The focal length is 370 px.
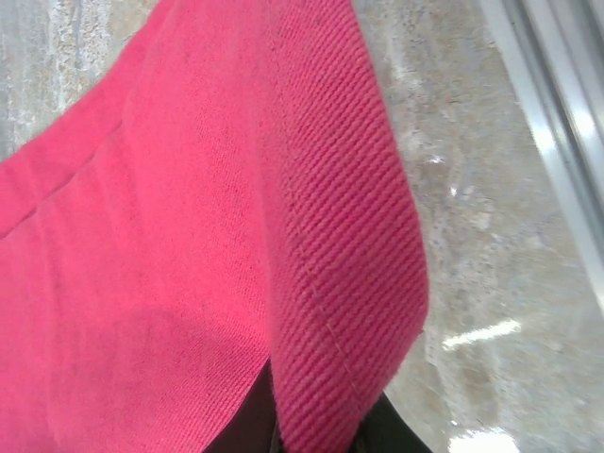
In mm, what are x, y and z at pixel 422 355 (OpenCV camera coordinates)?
(60, 66, 191)

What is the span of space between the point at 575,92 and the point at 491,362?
0.430 feet

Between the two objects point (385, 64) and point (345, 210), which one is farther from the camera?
point (385, 64)

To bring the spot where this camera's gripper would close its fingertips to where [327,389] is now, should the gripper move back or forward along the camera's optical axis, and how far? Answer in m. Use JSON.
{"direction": "back", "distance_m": 0.030}

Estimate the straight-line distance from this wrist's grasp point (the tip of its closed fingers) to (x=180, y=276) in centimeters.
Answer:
11.8

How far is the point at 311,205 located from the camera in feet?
0.241

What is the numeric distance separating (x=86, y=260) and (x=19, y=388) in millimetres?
121

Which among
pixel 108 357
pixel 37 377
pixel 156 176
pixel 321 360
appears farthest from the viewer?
pixel 37 377

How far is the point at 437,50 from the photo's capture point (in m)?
0.176

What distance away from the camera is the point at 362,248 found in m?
0.069

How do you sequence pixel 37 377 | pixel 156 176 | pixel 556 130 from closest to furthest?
1. pixel 556 130
2. pixel 156 176
3. pixel 37 377

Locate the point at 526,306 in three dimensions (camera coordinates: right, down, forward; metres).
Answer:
(0.105, 0.037, 0.175)

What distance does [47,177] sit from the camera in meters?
0.242

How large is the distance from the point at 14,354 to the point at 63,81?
0.195 metres

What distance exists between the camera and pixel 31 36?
242mm

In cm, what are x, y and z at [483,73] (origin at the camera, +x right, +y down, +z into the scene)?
(8.3, -7.2, 17.1)

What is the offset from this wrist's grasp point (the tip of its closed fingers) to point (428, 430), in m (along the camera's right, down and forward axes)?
(0.063, 0.072, 0.099)

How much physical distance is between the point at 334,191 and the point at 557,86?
0.494 ft

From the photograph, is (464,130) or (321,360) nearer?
(321,360)

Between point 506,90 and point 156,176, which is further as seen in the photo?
point 156,176

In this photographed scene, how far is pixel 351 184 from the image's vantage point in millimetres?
72

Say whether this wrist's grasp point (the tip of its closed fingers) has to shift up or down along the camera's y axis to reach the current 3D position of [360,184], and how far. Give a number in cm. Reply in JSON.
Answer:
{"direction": "up", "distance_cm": 4.3}

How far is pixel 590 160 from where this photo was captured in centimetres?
16.2

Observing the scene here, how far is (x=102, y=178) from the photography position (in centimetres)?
22.1

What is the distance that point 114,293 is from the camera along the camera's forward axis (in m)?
0.224

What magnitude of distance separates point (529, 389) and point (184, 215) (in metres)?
0.189

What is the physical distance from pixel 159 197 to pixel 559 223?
196 millimetres
